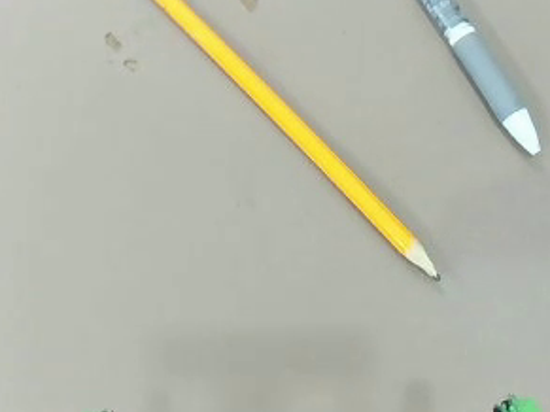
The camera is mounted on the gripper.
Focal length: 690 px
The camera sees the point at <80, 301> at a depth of 0.26 metres.
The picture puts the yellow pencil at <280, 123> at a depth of 0.26 metres.
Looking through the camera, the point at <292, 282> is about 0.25 metres away.
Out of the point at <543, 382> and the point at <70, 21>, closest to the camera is the point at <543, 382>.
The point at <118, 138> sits 0.27 metres from the camera.
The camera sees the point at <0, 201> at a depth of 0.27 metres.
